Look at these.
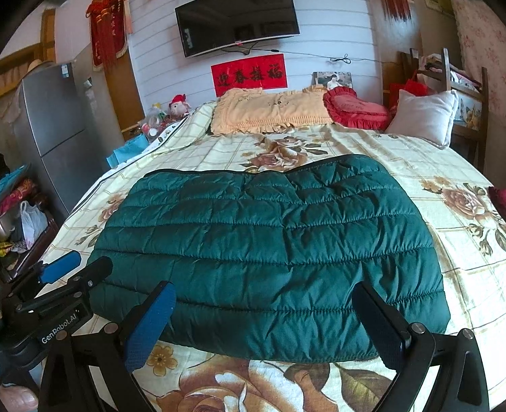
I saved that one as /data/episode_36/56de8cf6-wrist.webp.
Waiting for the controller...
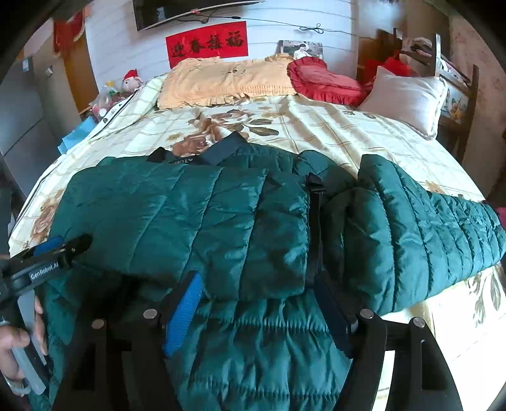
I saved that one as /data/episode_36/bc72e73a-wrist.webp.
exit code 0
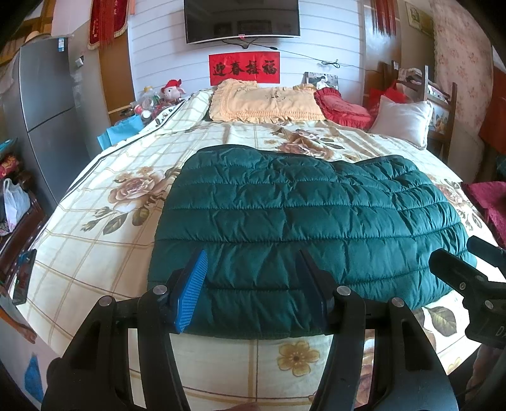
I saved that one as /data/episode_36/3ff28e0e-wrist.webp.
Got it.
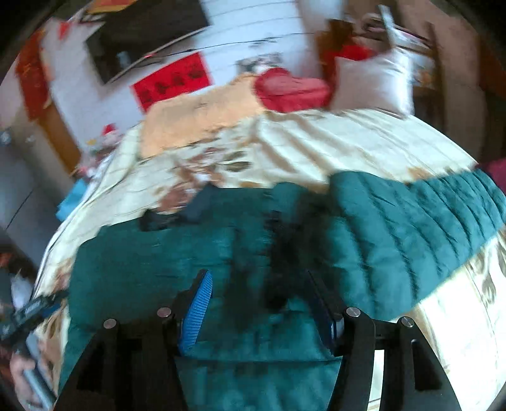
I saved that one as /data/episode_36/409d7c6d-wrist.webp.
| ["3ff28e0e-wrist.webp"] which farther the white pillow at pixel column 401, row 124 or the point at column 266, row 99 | The point at column 266, row 99 |
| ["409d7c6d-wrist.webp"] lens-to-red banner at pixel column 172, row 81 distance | 86.4 centimetres |
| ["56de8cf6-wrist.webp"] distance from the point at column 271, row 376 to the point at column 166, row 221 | 20.9 centimetres |
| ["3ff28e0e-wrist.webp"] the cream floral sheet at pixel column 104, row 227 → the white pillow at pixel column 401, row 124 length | 129.0 centimetres |
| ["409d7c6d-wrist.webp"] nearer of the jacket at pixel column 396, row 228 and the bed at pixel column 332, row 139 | The jacket |
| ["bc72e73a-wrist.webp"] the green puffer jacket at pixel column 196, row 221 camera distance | 17.1 centimetres |
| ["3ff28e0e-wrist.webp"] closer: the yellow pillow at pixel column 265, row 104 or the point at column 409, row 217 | The point at column 409, row 217 |
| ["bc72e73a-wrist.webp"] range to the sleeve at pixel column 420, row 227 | 13.5 centimetres |
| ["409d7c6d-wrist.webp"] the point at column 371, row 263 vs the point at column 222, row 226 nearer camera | The point at column 371, row 263 |
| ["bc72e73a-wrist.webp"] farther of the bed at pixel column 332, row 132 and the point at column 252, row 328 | The bed at pixel column 332, row 132 |
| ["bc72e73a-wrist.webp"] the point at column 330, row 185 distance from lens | 20.0 centimetres |
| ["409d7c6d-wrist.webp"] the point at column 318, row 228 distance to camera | 17.5 centimetres |
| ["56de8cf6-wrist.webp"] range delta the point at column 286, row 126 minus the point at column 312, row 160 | 49.4 centimetres |
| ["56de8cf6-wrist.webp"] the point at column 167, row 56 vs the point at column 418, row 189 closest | The point at column 418, row 189 |
